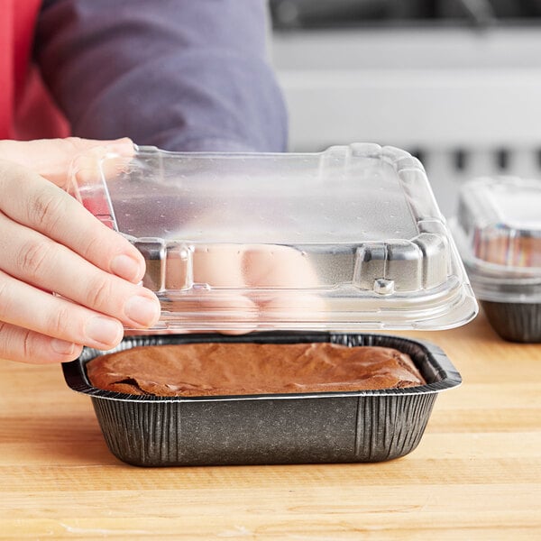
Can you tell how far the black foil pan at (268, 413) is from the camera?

20.9 inches

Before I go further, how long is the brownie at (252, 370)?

5.0 inches

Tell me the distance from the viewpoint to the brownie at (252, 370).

22.4 inches

